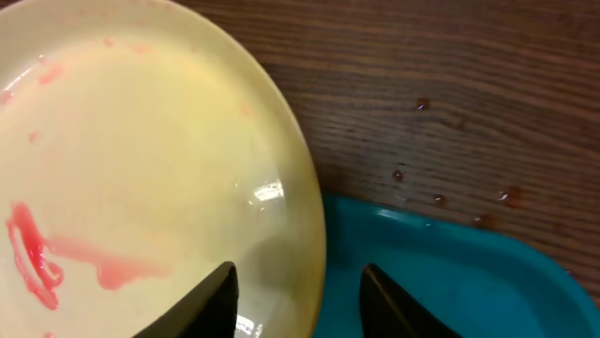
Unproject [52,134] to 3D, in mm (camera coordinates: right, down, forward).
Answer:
(-114, -15, 140)

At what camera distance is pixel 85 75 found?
0.446 feet

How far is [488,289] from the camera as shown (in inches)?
4.84

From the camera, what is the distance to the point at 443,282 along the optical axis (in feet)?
0.411

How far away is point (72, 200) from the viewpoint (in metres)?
0.142

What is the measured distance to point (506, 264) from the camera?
0.121 metres

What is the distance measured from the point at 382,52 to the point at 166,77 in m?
0.099

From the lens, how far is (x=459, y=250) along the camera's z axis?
0.124m

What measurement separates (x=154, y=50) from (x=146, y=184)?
5.9 centimetres

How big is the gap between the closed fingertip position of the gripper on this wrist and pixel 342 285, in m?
0.043

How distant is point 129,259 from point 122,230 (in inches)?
0.54

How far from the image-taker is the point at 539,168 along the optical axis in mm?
128

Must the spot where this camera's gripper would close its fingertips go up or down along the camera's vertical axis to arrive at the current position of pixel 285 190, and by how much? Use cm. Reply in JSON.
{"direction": "up", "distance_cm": 2.6}

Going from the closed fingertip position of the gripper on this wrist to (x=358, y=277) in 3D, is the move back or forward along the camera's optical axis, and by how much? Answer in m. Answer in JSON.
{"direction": "forward", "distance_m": 0.035}

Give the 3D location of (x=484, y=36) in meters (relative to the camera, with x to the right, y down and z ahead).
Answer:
(0.085, -0.060, 0.137)

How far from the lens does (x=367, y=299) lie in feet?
0.282

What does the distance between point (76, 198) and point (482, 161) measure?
0.607ft

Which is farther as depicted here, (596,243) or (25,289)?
(25,289)

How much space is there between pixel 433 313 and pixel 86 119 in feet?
0.572

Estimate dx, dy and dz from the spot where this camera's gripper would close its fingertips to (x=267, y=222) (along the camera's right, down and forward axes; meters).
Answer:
(-0.012, -0.012, 0.032)

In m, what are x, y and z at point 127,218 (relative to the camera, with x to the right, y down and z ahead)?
(-0.078, 0.023, 0.139)

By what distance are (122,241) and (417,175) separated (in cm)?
13.7

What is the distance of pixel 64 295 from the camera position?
0.140m
